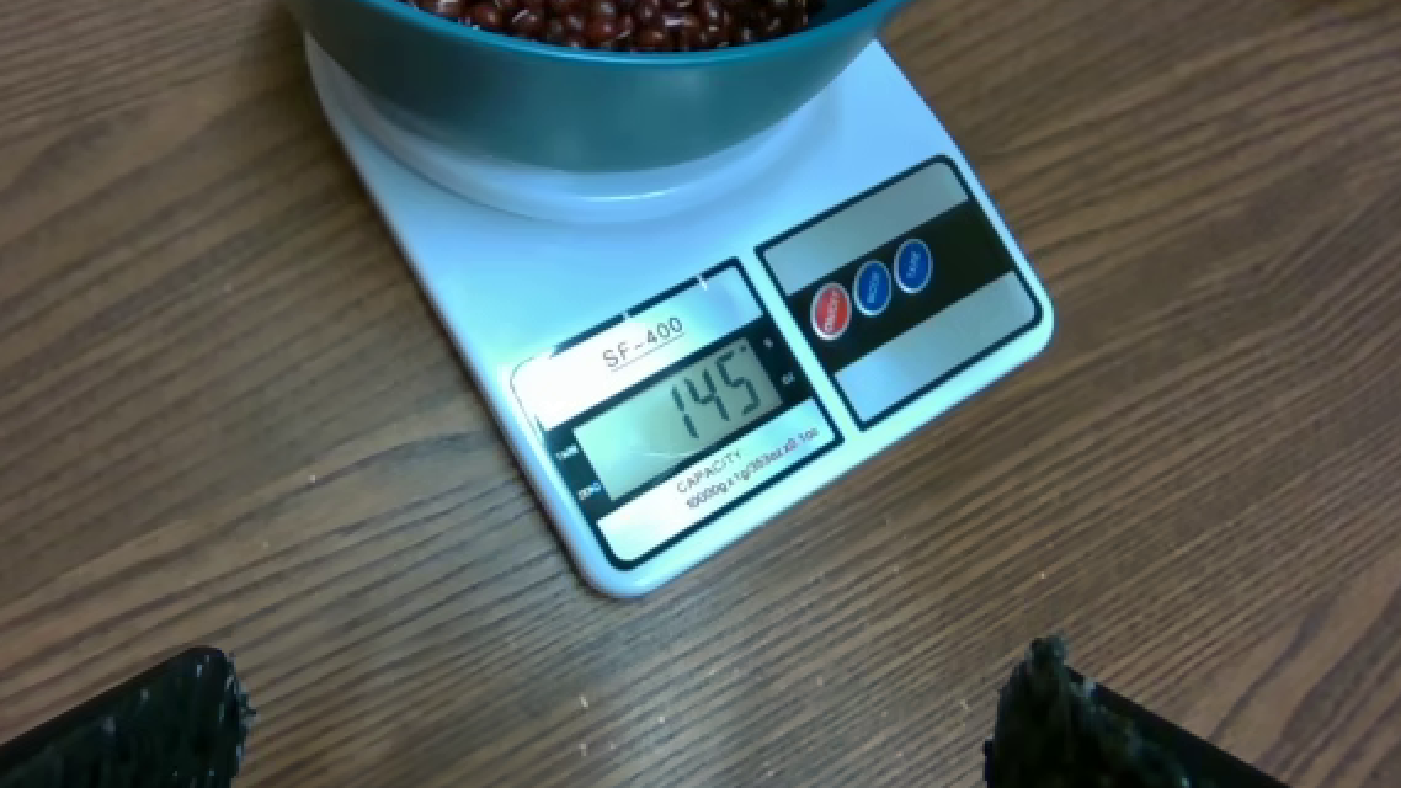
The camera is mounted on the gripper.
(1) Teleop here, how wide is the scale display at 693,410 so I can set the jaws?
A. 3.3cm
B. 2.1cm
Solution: B. 2.1cm
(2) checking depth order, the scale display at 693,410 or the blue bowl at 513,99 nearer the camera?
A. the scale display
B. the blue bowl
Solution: B. the blue bowl
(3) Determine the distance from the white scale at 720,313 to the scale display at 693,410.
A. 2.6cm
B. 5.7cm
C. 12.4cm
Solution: A. 2.6cm
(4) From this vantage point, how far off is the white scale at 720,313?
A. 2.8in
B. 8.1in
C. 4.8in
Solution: B. 8.1in
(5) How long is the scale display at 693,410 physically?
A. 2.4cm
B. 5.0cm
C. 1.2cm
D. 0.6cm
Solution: B. 5.0cm
